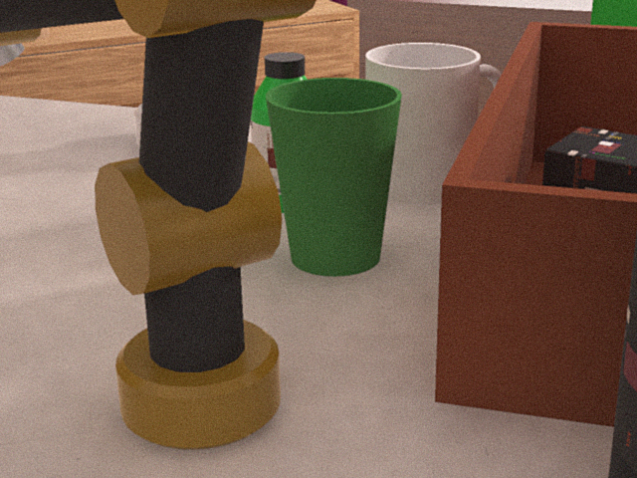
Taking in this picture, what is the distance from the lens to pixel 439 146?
2.496ft

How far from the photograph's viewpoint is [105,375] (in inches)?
21.78

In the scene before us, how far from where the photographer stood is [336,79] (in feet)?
2.239

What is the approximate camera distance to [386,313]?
2.014 ft

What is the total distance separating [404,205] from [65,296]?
27.0 cm

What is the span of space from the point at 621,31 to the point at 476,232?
1.292ft

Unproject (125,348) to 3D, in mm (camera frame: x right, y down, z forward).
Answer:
(-96, 55, 510)

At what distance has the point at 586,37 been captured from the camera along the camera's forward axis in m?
0.806

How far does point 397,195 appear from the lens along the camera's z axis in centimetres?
78.1

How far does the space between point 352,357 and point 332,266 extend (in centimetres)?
10.5

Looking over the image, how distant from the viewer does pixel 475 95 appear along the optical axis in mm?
768

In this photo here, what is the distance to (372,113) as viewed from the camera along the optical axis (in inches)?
24.11

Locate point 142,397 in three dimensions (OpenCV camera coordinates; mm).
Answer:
(-83, 75, 480)

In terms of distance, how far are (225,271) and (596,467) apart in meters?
0.196

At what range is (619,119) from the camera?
823 millimetres

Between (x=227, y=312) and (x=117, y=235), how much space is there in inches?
2.47

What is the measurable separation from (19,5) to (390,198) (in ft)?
1.214

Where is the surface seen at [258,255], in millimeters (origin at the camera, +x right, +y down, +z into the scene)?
(-29, 8, 480)
